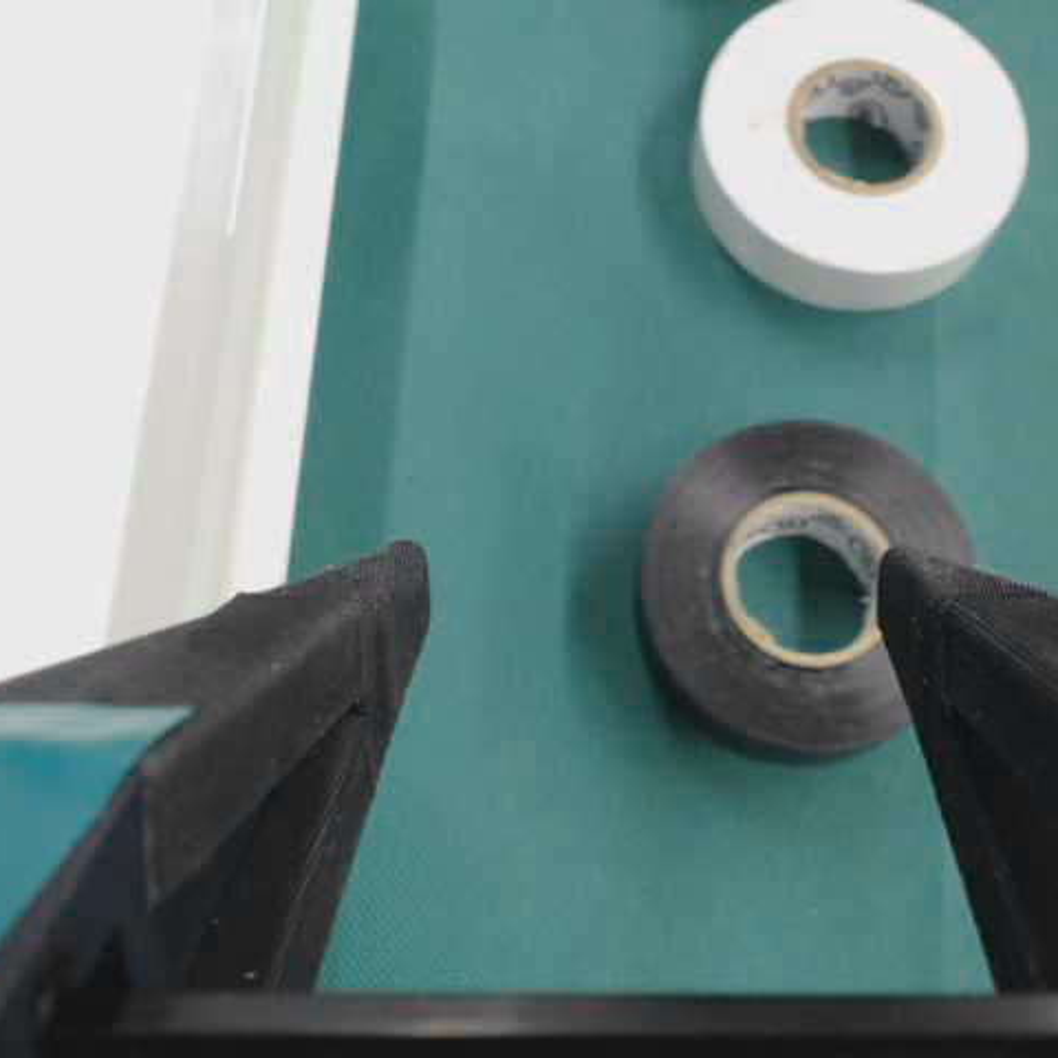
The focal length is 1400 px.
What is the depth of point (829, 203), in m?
0.311
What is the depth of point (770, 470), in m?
0.289
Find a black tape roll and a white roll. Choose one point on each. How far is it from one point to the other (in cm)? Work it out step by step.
Black tape roll: at (825, 483), depth: about 28.9 cm
White roll: at (834, 241), depth: about 30.9 cm
Difference across the image: about 5.4 cm
Depth difference = 30.9 - 28.9 = 2.0 cm
Straight-line distance = sqrt(difference across the image^2 + depth difference^2) = sqrt(5.4^2 + 2.0^2) = 5.8 cm
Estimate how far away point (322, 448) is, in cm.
30.0
